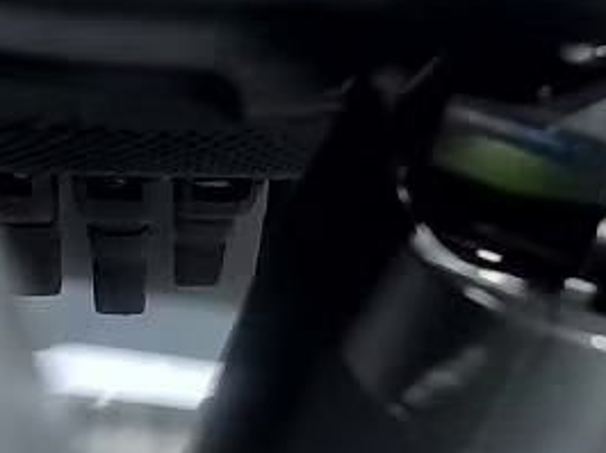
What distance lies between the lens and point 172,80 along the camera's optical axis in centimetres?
6.6

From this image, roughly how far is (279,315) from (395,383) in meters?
0.01

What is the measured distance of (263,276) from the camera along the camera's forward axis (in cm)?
7.4

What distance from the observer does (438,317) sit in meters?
0.06

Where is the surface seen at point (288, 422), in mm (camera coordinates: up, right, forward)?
(-19, -1, 67)

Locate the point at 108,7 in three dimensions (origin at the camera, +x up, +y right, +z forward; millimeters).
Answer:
(18, -16, 57)

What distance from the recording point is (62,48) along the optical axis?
0.199 ft

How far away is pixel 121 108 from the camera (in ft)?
0.23

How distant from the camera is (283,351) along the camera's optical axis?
0.07m

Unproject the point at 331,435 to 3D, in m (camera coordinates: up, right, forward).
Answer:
(-0.020, 0.003, 0.065)

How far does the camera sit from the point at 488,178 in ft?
0.21

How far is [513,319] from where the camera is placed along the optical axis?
0.06 metres

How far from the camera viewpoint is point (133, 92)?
6.7 cm

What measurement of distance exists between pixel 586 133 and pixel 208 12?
33 millimetres
